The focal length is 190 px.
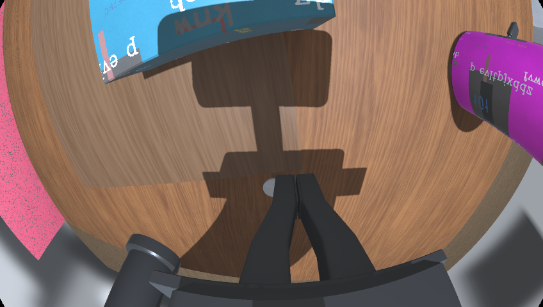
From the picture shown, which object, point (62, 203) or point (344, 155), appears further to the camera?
point (62, 203)

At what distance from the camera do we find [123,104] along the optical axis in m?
0.112

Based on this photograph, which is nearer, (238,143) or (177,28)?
(177,28)

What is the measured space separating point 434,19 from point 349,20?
0.068 metres

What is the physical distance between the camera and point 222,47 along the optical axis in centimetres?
9.4

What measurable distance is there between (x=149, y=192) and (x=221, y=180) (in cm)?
8.4

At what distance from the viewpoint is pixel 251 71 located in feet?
0.333

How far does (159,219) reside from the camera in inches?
7.16

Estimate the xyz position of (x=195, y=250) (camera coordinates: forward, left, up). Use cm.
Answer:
(20.9, 9.7, -12.4)

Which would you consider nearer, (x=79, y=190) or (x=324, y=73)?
(x=324, y=73)

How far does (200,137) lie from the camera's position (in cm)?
12.5

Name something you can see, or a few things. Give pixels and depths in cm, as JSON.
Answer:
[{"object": "coin", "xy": [269, 187], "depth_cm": 14.3}]

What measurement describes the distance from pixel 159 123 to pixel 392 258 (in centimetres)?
32.9

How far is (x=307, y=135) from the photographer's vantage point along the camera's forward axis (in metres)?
0.122

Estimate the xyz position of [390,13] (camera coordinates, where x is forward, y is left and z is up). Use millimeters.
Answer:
(77, -71, 83)

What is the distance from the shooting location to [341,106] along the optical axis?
0.111 m

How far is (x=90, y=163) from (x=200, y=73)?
6.89 inches

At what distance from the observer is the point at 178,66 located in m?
0.100
